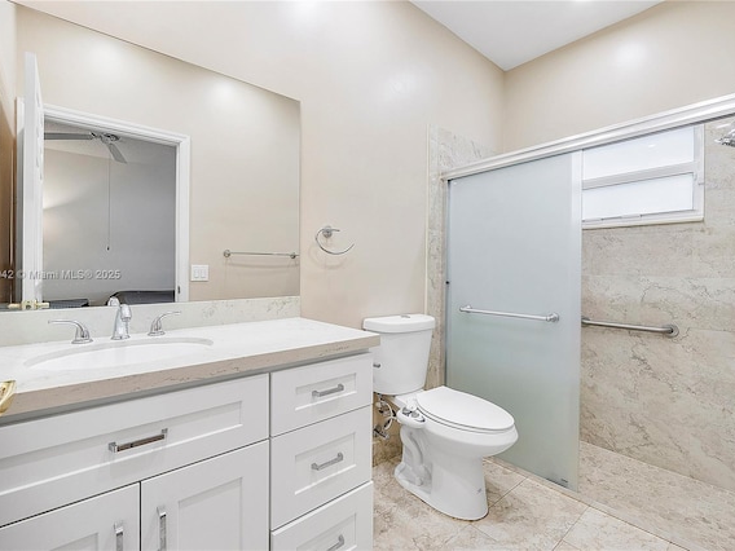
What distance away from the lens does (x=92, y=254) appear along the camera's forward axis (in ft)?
3.99

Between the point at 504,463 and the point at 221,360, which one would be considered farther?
the point at 504,463

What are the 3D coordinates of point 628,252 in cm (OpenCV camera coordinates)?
(159, -14, 224)

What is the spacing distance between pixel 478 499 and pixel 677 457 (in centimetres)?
129

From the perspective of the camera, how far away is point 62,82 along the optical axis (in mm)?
1170

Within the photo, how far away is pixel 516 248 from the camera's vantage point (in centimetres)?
199

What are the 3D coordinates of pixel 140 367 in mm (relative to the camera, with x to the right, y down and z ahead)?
(-502, 204, 819)

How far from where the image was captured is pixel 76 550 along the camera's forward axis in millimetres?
750

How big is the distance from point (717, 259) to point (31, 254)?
2.94 meters

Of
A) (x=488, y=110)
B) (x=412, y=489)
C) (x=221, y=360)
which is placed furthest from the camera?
(x=488, y=110)

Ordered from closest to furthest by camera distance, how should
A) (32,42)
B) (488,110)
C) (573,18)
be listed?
(32,42), (573,18), (488,110)

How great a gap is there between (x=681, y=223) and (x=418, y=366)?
1651mm

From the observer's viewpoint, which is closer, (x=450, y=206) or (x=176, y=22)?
(x=176, y=22)

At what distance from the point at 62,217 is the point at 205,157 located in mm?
514

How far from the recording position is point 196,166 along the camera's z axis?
4.69 ft

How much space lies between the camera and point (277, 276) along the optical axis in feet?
5.32

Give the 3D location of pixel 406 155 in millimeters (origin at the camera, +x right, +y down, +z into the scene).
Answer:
(229, -693, 2140)

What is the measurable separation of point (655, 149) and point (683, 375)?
1301 mm

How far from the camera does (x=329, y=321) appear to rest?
1790 millimetres

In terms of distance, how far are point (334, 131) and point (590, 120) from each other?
5.84ft

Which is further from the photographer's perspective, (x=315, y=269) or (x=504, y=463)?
(x=504, y=463)

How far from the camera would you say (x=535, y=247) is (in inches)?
75.0

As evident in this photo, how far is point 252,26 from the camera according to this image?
156 centimetres
